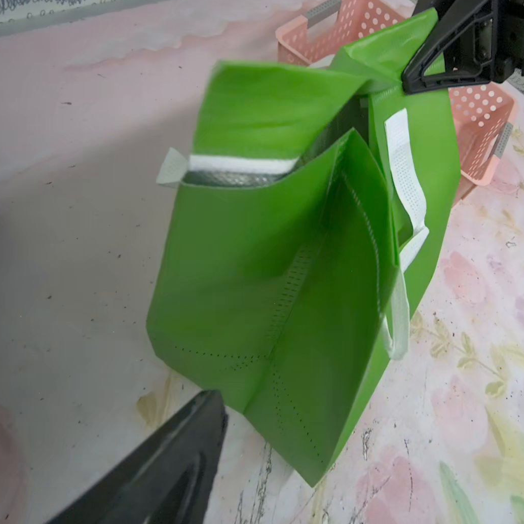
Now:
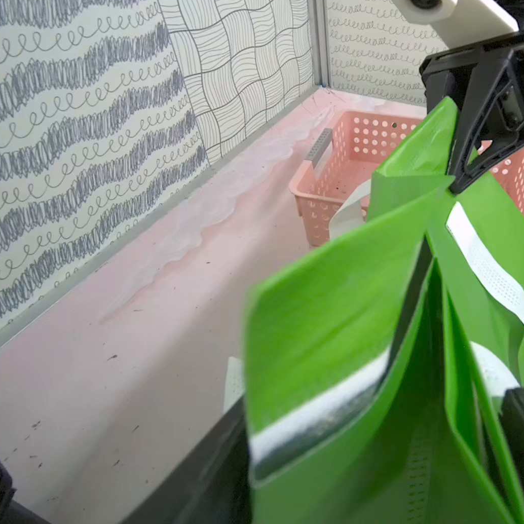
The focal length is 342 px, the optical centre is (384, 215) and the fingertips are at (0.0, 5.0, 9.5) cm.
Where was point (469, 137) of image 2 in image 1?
[435, 46]
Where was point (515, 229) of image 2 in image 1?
[444, 157]
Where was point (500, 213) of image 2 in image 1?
[438, 136]
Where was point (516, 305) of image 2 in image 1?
[413, 209]
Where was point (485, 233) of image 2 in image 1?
[417, 146]
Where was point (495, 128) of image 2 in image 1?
[465, 57]
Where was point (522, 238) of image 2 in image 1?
[447, 168]
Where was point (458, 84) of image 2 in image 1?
out of view
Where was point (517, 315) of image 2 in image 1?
[410, 217]
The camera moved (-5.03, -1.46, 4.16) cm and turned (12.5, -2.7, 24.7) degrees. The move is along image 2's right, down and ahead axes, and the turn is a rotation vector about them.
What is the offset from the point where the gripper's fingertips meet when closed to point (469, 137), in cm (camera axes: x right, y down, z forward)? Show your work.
Match in image 1: (435, 46)
Lens distortion: small
With the camera's turn undone = (435, 46) rotated by (-12.5, 2.7, -24.7) degrees = (392, 120)
Parallax in x = 392 - 469 = -77 px
Pixels from centre = 392 - 384 = 8 px
Depth = (focal length · move right - pixels from centre · move ahead) / parallax = (342 · (-5.03) - 8 · 4.16) / (-77) = (-1720.26 - 33.28) / (-77) = -1753.54 / (-77) = 22.8 cm
Right of the camera ≈ 5.6 cm
Down from the camera ≈ -4.8 cm
Offset = (right, down, depth) - fingertips = (5.6, -4.8, 22.8) - (0.0, 5.0, 9.5) = (5.6, -9.8, 13.3) cm
Would closing now pinch that exact spot? no
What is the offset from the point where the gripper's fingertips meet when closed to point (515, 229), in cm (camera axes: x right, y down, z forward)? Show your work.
Match in image 1: (444, 157)
Lens distortion: small
With the camera's turn undone = (444, 157) rotated by (-12.5, 2.7, -24.7) degrees = (445, 207)
Parallax in x = 445 - 515 = -70 px
Pixels from centre = 445 - 384 = 61 px
Depth = (focal length · move right - pixels from centre · move ahead) / parallax = (342 · (-5.03) - 61 · 4.16) / (-70) = (-1720.26 - 253.76) / (-70) = -1974.02 / (-70) = 28.2 cm
Right of the camera = (x - centre x) · depth / focal length = (515 - 384) · 28.2 / 342 = 10.8 cm
Down from the camera = (y - centre y) · depth / focal length = (229 - 215) · 28.2 / 342 = 1.2 cm
Offset = (right, down, depth) - fingertips = (10.8, 1.2, 28.2) - (0.0, 5.0, 9.5) = (10.8, -3.8, 18.7) cm
Would closing now pinch that exact spot? no
